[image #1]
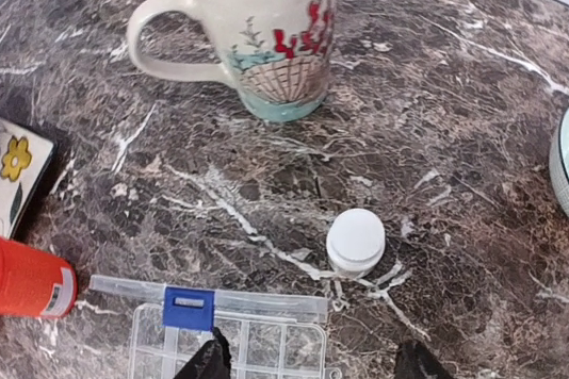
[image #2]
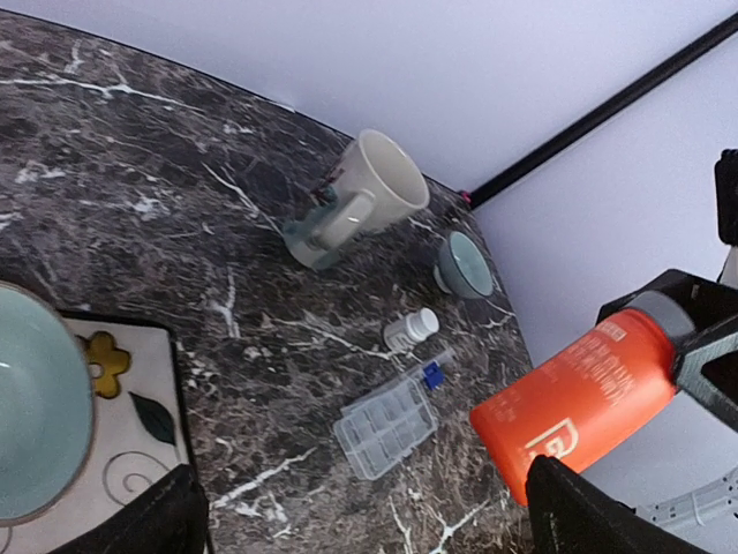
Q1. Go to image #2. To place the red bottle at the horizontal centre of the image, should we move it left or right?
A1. left

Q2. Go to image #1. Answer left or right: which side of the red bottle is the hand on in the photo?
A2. right

